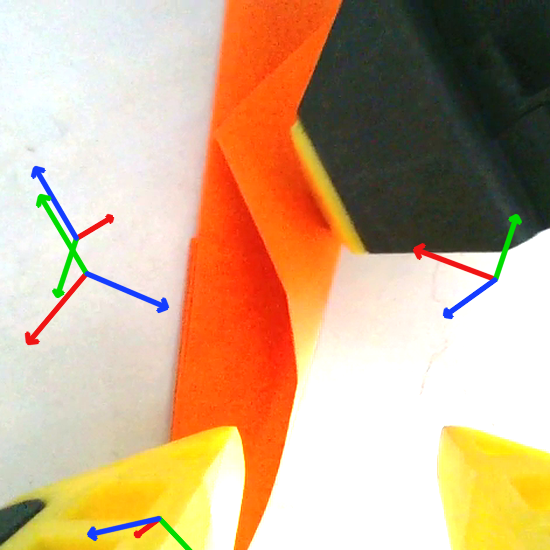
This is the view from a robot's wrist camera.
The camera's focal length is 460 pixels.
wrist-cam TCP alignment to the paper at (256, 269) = 2.4 cm to the left, then 1.7 cm up
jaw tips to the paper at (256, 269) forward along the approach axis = 5.1 cm
